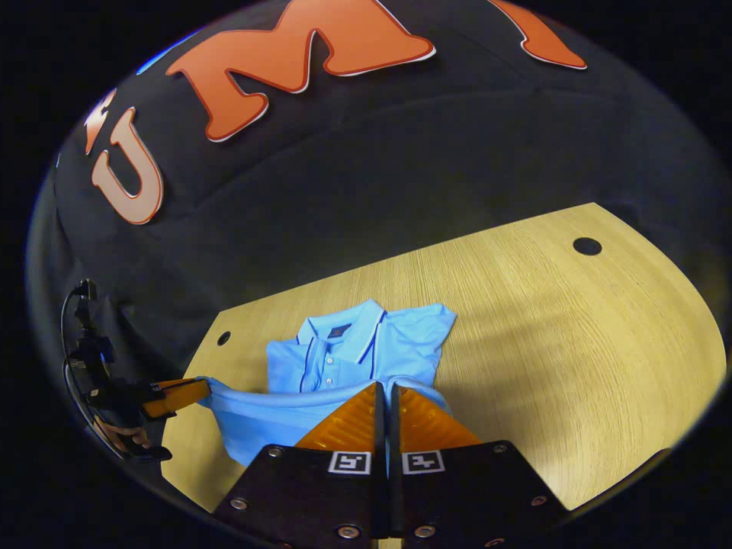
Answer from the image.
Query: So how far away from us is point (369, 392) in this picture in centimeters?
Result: 12.3
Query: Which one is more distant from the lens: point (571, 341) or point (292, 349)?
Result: point (292, 349)
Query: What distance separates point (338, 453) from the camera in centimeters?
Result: 6.2
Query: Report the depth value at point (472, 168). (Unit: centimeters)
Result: 32.2
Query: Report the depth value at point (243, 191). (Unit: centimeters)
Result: 36.8
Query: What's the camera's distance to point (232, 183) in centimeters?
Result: 35.2
